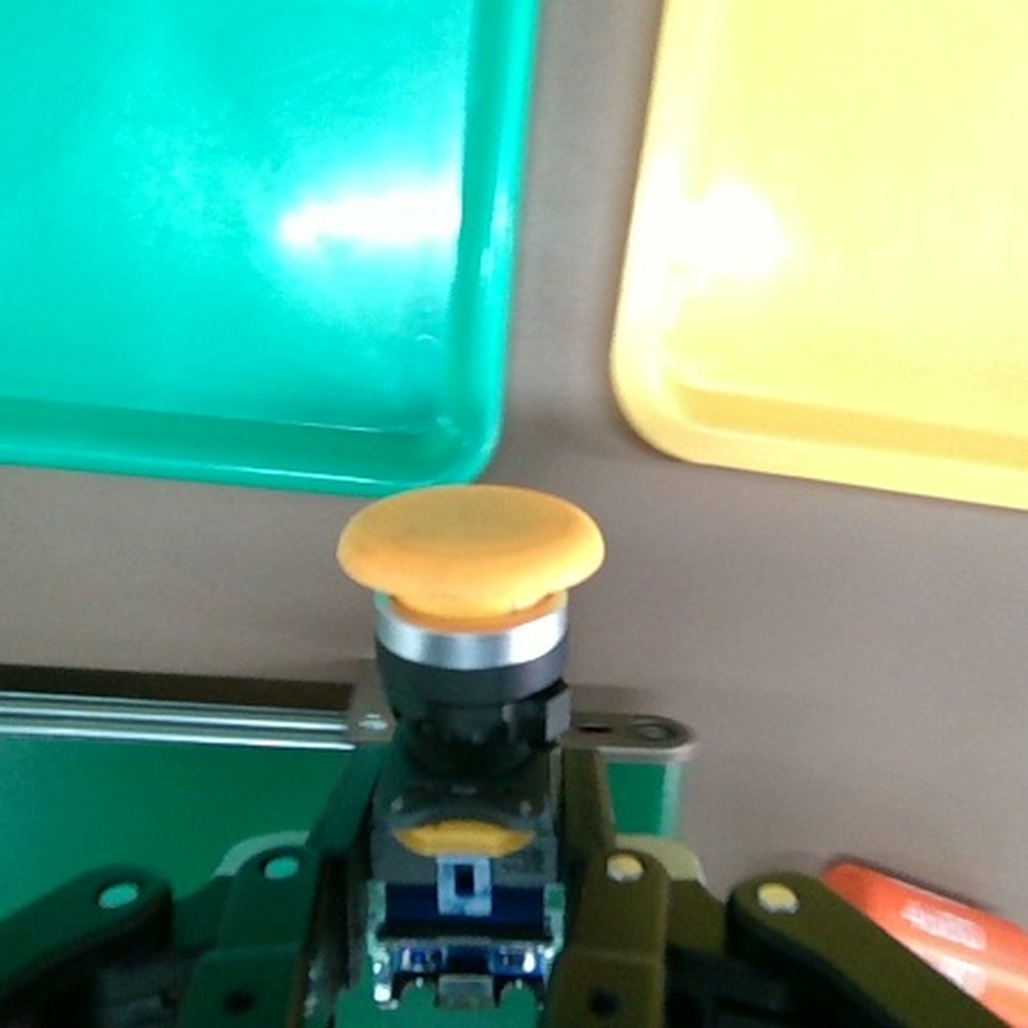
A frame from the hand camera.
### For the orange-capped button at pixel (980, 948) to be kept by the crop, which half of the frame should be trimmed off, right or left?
left

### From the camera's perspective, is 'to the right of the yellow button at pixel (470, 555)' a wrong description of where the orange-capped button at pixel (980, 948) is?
no

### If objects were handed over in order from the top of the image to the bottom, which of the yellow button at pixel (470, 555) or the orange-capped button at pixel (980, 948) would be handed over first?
the yellow button

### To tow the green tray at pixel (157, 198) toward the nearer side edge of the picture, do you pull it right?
no

